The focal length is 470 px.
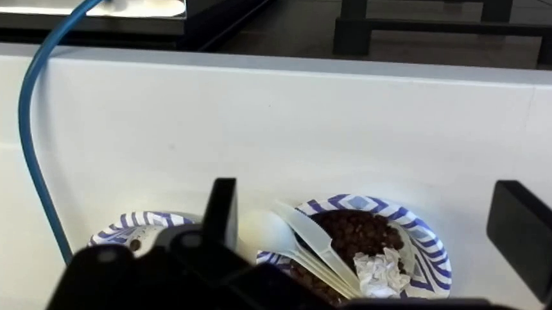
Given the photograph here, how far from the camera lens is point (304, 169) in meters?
0.370

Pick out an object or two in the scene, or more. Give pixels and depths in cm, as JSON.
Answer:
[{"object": "matching plate", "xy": [149, 219], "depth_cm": 37.1}, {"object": "thin whitish plastic knife", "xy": [316, 239], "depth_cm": 35.6}, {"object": "round blue-and-white paper plate", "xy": [431, 255], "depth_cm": 34.8}]

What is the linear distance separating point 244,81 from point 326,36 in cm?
19.1

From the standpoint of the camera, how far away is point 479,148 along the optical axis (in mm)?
340

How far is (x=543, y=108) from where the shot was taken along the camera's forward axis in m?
0.322

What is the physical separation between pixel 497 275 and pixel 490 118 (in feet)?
0.448

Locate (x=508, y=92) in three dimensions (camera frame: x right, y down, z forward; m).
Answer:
(0.158, -0.043, 0.321)

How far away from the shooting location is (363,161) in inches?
14.13

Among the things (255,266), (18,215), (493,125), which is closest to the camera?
(255,266)

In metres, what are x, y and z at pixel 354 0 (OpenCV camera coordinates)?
(0.106, -0.210, 0.637)

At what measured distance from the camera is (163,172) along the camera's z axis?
0.393 m

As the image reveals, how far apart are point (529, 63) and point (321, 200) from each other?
234 mm

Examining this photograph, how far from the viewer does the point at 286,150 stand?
0.366m

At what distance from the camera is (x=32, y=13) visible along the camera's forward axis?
41.0 cm

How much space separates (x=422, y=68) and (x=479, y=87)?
0.043m

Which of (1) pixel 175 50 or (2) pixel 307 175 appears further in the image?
(1) pixel 175 50

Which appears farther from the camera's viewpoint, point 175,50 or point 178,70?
point 175,50

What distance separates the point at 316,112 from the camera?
1.143ft
